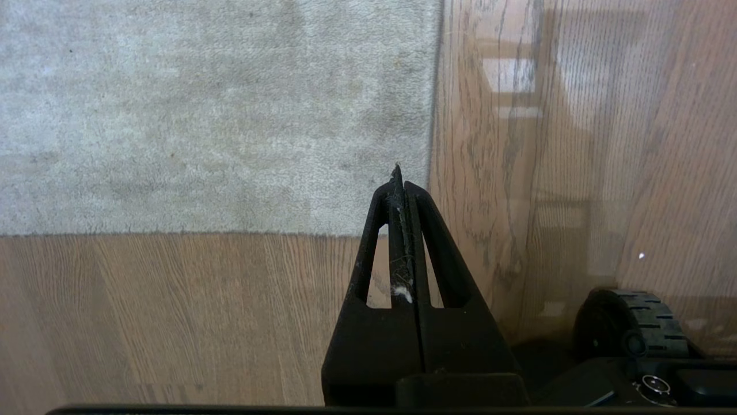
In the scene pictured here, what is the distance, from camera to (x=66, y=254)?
552 mm

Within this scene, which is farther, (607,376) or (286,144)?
(286,144)

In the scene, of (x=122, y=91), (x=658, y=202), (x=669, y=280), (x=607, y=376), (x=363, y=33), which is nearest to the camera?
(x=607, y=376)

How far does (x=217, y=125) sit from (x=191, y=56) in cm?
8.4

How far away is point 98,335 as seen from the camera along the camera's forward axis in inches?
23.66

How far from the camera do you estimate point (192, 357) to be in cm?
60.9

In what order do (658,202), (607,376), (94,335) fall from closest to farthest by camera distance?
(607,376), (658,202), (94,335)

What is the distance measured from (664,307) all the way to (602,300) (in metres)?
0.069

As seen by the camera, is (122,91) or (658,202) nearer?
(122,91)

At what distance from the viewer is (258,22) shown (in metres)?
0.428

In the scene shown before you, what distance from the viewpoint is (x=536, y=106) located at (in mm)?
462

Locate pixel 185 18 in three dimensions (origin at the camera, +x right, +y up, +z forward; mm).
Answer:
(-214, 227, 429)

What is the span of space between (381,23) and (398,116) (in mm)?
106

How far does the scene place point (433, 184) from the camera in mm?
499

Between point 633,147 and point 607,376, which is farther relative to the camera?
point 633,147

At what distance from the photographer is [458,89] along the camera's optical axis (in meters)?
0.458

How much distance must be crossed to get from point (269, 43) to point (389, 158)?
0.196 m

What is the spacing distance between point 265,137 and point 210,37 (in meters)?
0.129

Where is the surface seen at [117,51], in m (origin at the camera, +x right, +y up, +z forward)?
(-0.303, 0.195, 0.444)

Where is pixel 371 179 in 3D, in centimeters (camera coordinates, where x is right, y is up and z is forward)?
(0.3, 4.3, 47.3)

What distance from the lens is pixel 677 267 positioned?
531mm

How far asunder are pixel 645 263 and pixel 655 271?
0.023 meters

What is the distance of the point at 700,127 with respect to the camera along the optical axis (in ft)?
1.526
